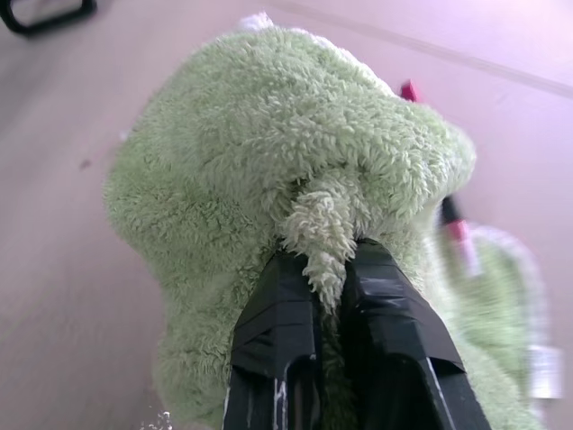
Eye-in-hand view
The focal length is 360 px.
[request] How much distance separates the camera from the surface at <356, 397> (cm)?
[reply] 6.4 cm
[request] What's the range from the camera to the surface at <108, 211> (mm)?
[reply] 112 mm
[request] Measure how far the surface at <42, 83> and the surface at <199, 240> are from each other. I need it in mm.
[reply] 297 mm
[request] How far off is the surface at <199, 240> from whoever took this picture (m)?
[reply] 0.099 m
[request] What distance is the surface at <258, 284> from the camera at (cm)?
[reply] 7.1 cm
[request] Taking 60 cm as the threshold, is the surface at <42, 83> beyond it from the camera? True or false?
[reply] False
